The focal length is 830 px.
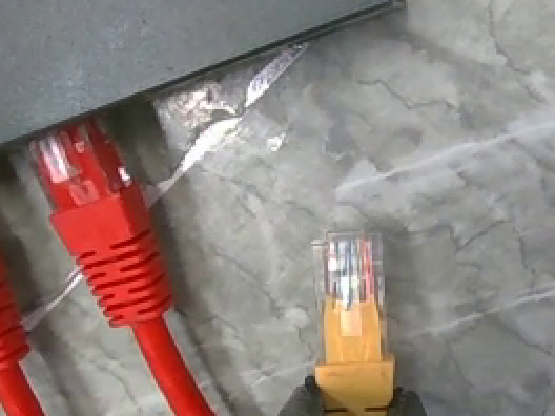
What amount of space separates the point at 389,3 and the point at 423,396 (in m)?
0.073

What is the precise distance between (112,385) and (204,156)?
0.049 meters

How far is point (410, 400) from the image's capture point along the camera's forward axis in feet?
0.427

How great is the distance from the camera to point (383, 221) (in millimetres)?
144

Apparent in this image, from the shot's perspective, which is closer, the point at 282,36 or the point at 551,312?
the point at 282,36

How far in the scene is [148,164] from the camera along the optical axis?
0.495ft

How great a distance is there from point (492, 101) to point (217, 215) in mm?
52

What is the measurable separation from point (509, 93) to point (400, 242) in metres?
0.031

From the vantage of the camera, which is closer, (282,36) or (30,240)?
(282,36)

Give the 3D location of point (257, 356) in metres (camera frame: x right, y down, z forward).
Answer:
(-0.004, 0.028, 0.155)

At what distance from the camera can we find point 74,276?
0.520ft

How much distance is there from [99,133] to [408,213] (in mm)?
52

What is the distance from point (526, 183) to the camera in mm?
137

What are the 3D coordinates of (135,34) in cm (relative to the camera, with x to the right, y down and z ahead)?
(-1.9, -2.3, 12.0)

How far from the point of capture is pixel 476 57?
0.135 metres

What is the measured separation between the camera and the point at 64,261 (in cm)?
15.9

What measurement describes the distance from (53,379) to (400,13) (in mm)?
95

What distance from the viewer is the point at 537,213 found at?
0.137 meters

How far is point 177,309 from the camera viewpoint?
0.512ft

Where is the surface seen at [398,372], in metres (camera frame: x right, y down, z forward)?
(0.022, 0.030, 0.149)
